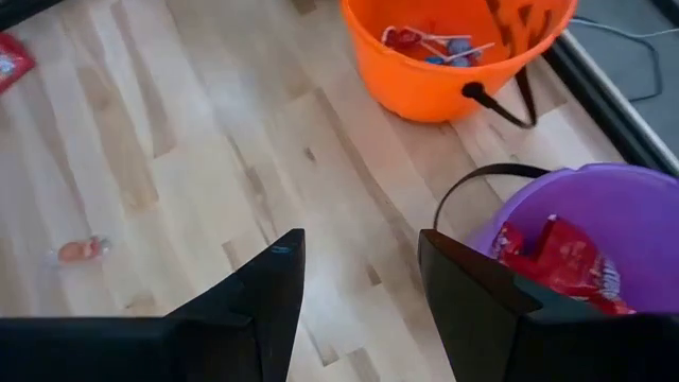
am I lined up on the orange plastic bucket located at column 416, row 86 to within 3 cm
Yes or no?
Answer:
no
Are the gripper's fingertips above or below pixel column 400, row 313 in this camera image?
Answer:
above
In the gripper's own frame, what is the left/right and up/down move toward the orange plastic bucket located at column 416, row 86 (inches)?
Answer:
right 2.0 in, up 1.4 in
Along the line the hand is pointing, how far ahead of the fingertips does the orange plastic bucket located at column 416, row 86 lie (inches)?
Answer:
7.5 in
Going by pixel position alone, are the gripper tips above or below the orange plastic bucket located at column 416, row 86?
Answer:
below
